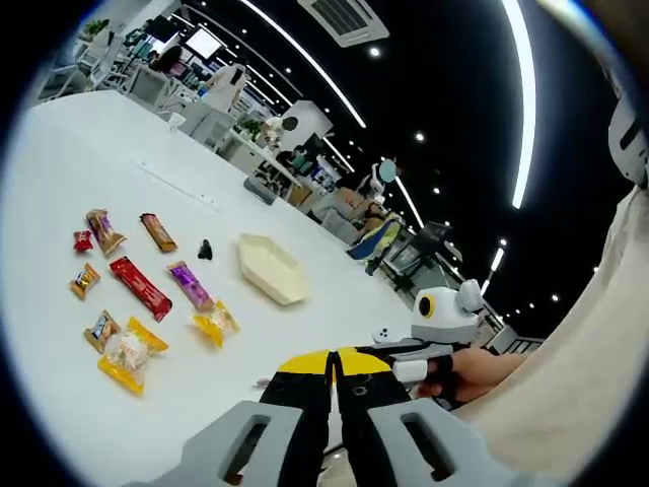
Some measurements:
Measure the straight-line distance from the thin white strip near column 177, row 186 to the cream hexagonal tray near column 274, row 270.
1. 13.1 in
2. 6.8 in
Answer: 1
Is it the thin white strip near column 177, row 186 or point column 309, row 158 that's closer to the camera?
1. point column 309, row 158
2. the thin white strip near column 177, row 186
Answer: 2
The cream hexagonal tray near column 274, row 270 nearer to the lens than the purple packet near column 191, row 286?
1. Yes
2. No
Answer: 2
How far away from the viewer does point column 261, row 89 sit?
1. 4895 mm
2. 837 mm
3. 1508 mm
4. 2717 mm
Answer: 1
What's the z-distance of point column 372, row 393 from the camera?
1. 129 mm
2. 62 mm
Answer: 2
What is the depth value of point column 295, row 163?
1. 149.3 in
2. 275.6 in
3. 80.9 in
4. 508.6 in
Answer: 1
